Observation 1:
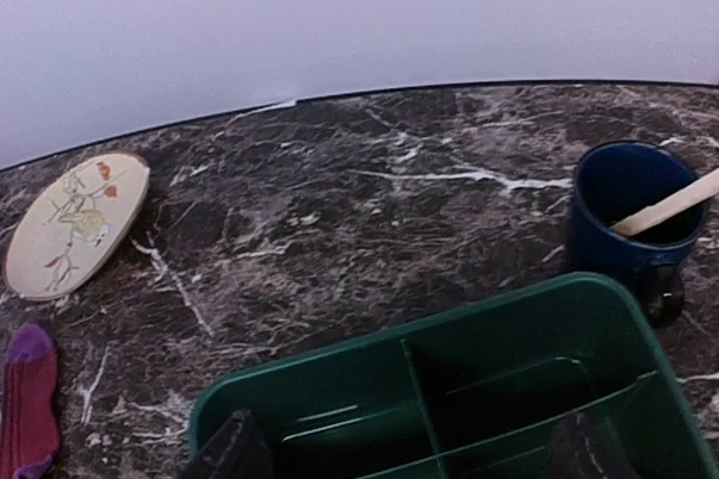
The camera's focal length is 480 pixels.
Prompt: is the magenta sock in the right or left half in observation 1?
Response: left

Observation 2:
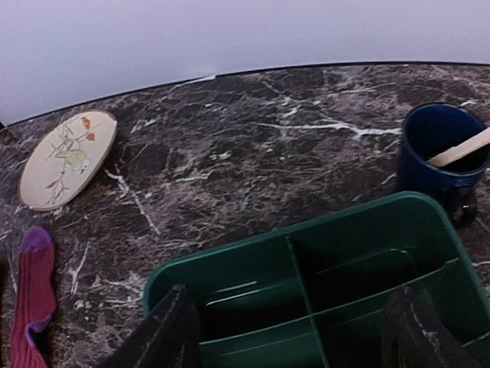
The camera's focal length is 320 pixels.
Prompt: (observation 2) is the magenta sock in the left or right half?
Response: left

